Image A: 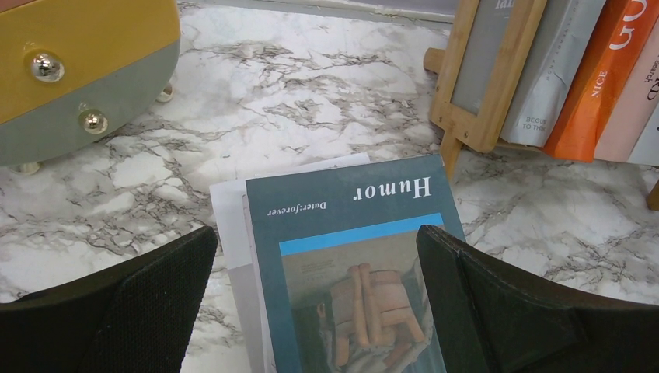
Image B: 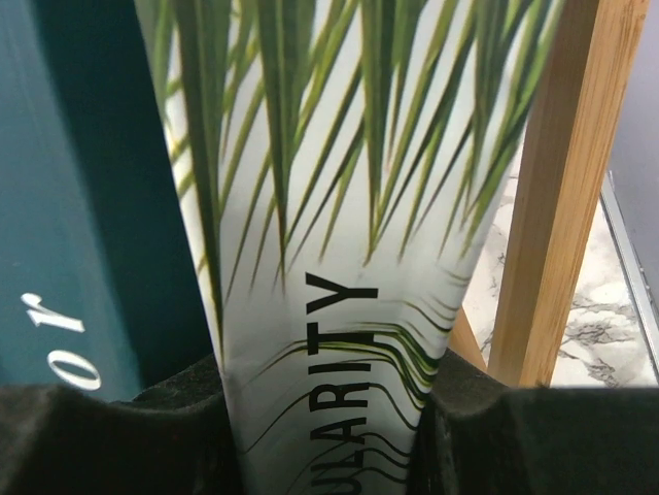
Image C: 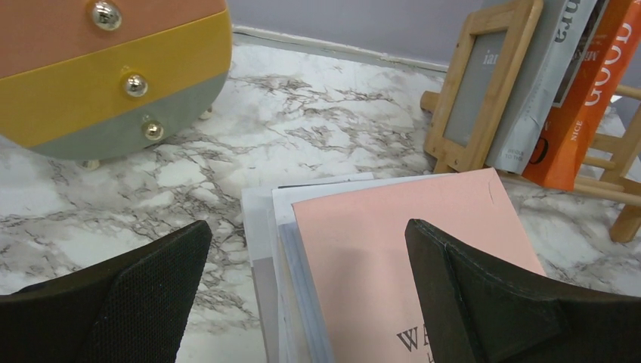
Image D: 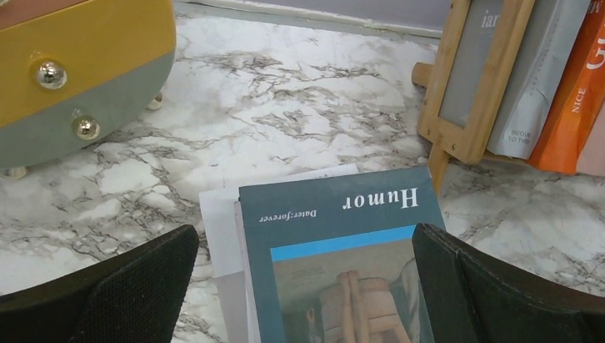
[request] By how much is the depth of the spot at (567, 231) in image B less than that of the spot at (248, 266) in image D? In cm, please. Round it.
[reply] 15 cm
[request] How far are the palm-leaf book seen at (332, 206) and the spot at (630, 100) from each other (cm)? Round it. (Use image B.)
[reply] about 39 cm
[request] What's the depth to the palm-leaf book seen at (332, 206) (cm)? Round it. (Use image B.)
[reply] about 6 cm
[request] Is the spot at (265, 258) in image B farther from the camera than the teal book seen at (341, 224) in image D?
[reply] no
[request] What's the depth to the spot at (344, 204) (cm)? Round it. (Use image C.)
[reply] about 19 cm
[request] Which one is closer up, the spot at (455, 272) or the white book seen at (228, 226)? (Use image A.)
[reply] the spot at (455, 272)
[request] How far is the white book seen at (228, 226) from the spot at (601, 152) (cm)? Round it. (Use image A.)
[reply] about 36 cm
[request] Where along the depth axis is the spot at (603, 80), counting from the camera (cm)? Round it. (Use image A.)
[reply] about 28 cm
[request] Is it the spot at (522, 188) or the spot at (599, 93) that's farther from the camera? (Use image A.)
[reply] the spot at (522, 188)
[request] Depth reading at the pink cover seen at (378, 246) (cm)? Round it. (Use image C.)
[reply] about 19 cm
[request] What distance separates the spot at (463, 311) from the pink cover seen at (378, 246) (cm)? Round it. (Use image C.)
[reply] about 10 cm
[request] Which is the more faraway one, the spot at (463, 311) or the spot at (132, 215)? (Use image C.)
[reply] the spot at (132, 215)
